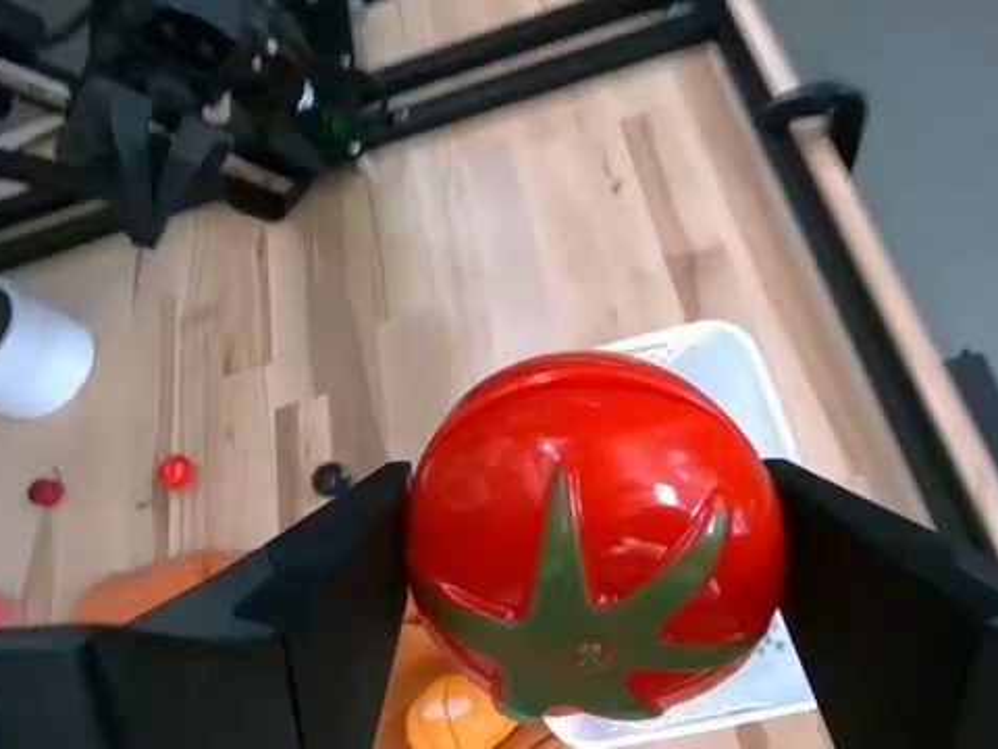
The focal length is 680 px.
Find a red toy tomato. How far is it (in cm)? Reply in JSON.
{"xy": [597, 537], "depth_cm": 8.1}
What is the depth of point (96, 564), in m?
0.489
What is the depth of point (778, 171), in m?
0.490
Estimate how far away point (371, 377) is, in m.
0.500
